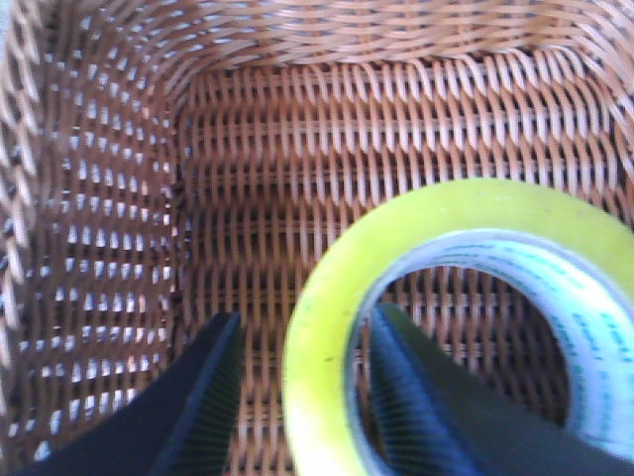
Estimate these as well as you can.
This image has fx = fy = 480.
Query: Does the surface at (30,219) or the surface at (501,51) sit farther from the camera?
Result: surface at (501,51)
Query: Less than 97 mm between the lens and the surface at (176,350)? Yes or no?
Result: no
Query: So how far away from us is the surface at (346,333) in this picture? (Unit: millimeters) Number only.
Result: 131
Query: Check whether the distance from the camera to the surface at (375,321) is below 250 mm. Yes or no?
Result: yes
Query: What's the length of the vector from the surface at (501,51) to the surface at (306,296)? (Unit: millimeters) Number only.
Result: 141
